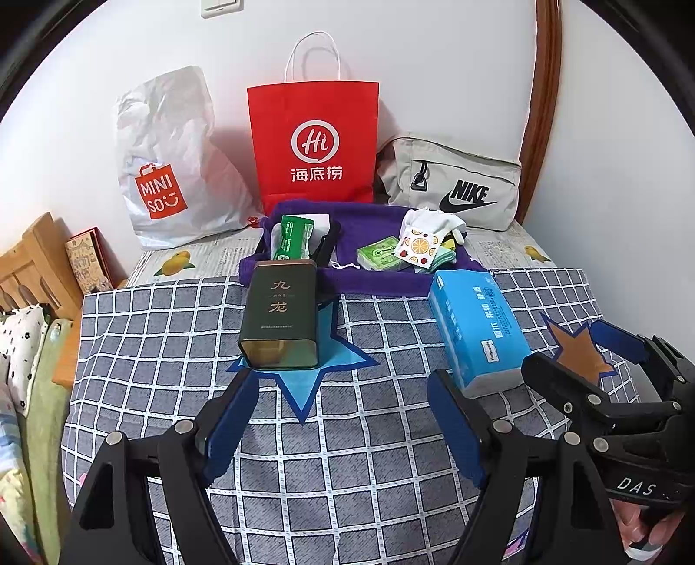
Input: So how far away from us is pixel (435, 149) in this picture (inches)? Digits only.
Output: 17.7
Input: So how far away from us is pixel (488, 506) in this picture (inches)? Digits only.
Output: 1.7
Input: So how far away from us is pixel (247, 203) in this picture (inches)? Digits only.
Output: 18.9
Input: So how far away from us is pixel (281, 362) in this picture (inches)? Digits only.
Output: 11.0
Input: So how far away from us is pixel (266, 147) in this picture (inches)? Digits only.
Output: 16.2
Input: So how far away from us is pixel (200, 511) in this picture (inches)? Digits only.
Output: 1.6
